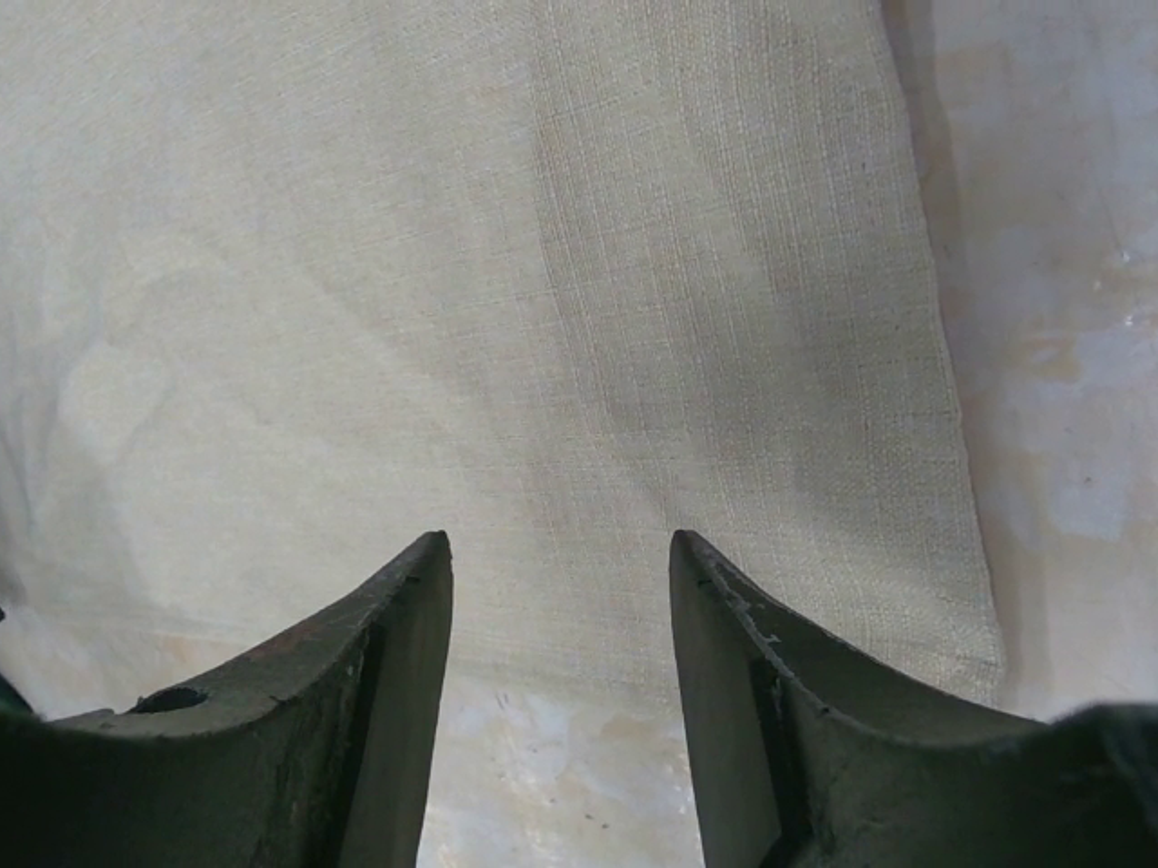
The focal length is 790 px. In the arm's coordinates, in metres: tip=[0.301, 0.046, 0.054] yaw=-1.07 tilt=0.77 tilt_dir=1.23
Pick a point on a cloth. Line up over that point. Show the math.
Cloth: pixel (312, 279)
Going straight down, the gripper lands at: (660, 479)
Offset right in the image ≈ -0.111 m
Offset up in the image ≈ 0.038 m
Image right, in the arm's axes = (cos(yaw), sin(yaw)) = (cos(-1.07), sin(-1.07)) = (0.480, -0.877)
Image up, in the arm's axes = (-sin(yaw), cos(yaw)) = (0.877, 0.480)
Move = offset right · image right + offset up · image up = -0.111 · (0.480, -0.877) + 0.038 · (0.877, 0.480) = (-0.020, 0.116) m
Goal = tip + move = (0.301, 0.046) + (-0.020, 0.116) = (0.281, 0.162) m
Distance to move = √((-0.020)² + 0.116²) = 0.118 m
Already lined up (within 0.02 m)? 0.118 ≥ 0.02, so no
